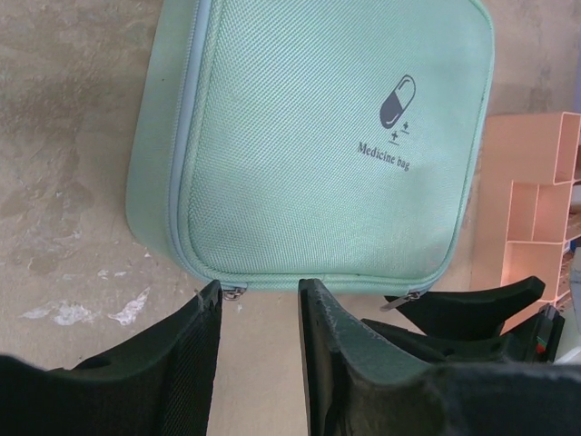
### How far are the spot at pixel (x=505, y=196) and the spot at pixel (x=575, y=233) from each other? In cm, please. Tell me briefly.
Approximately 13.7 centimetres.

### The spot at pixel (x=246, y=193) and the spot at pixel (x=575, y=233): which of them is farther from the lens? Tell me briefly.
The spot at pixel (x=575, y=233) is further away.

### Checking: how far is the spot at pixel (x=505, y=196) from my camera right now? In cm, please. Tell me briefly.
It's 50.4 centimetres away.

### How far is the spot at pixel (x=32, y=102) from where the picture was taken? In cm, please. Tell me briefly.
21.1 centimetres from the camera.

